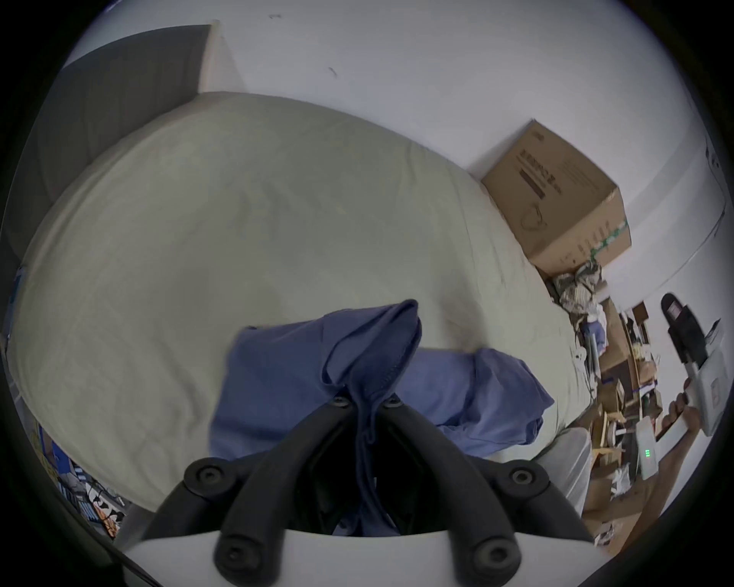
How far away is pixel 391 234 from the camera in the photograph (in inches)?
14.68

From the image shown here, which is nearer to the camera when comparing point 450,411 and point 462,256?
point 450,411

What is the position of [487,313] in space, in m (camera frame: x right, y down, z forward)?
(0.237, 0.039, 0.386)

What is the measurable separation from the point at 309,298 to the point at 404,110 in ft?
3.157

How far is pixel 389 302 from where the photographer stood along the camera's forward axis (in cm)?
29.7

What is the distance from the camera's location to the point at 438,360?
10.48 inches

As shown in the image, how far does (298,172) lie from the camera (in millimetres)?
362

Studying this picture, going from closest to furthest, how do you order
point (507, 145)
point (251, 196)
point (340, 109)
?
point (251, 196)
point (340, 109)
point (507, 145)

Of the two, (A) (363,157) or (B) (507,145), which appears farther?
(B) (507,145)

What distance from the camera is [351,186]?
40.3cm

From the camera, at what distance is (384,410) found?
8.5 cm

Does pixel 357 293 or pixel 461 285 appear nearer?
pixel 357 293

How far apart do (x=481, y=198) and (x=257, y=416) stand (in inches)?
38.55

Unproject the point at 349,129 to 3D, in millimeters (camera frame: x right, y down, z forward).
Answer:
(-60, -554, 590)

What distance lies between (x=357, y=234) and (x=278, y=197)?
14.6 cm

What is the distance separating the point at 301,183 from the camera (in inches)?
13.72

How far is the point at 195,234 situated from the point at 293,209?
0.496 feet

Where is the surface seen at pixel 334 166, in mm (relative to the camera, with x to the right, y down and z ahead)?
(-73, -282, 420)

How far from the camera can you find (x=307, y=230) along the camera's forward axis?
0.987 ft

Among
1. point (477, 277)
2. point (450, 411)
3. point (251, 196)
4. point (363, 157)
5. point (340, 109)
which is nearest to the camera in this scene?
point (450, 411)

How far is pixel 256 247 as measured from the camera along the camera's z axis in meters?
0.252

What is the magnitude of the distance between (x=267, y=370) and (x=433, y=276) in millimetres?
296

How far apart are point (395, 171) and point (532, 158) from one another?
75.0cm
